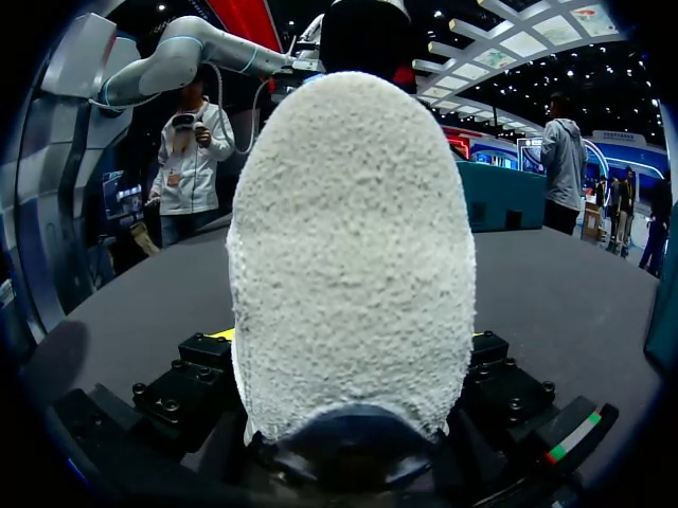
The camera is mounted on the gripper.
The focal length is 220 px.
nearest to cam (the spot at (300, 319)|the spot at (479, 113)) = The spot at (300, 319).
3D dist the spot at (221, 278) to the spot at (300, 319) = 24.1 cm.
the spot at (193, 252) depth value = 33.3 cm.
